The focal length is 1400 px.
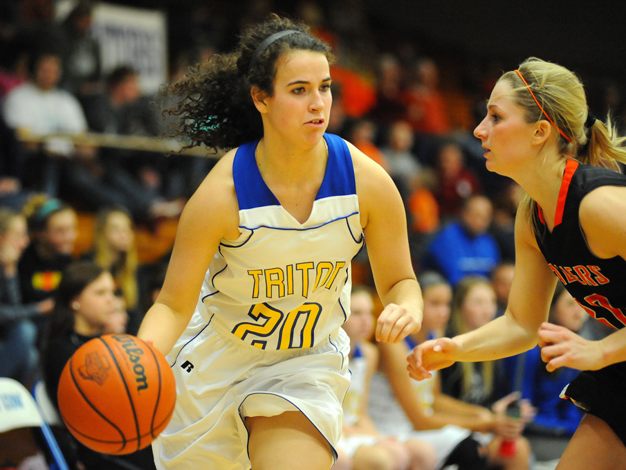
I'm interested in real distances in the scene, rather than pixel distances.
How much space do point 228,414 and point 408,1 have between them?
22.4 meters

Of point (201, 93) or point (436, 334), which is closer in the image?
point (201, 93)

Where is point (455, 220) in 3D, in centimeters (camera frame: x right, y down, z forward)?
(159, -16, 1565)

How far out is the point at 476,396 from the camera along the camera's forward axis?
31.9ft

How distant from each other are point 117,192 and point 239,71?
821 cm

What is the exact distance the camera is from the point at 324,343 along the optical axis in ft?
18.6

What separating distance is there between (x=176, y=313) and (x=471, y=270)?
9630mm

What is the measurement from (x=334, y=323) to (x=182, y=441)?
0.79 m

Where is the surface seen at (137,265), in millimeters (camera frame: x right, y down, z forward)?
(-1479, 257, 11877)

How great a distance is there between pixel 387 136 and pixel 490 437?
9782mm

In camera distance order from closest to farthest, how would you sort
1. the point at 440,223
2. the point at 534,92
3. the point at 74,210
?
the point at 534,92
the point at 74,210
the point at 440,223

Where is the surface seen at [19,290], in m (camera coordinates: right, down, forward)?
(-2.22, 0.42, 10.59)

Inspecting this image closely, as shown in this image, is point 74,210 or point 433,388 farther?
point 74,210

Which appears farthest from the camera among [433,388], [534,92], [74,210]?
[74,210]

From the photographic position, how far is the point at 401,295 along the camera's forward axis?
17.6 feet

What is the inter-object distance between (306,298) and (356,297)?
4.06 metres

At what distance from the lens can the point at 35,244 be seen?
1090 centimetres

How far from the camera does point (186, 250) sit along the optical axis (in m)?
5.16

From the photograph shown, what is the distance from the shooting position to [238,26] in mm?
19283

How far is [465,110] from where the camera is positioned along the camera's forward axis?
25.3m

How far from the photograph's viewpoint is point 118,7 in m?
15.9

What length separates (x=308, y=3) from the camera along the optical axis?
21.1 meters

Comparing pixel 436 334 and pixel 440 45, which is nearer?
pixel 436 334
